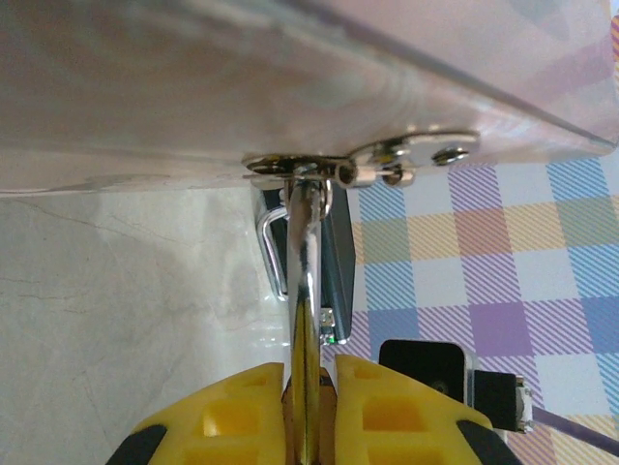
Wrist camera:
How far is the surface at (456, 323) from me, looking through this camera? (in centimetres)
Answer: 66.0 centimetres.
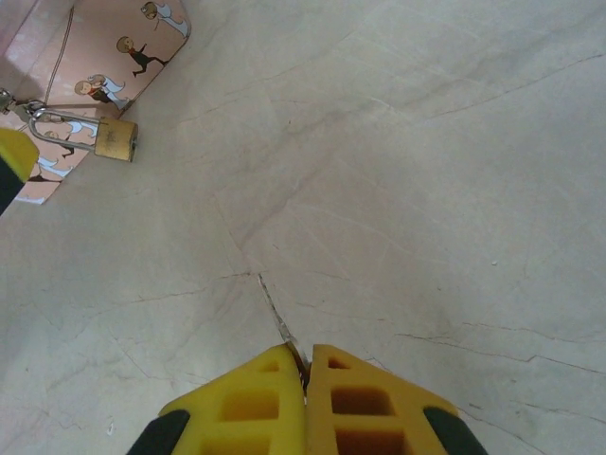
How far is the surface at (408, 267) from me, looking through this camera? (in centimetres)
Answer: 16.3 centimetres.
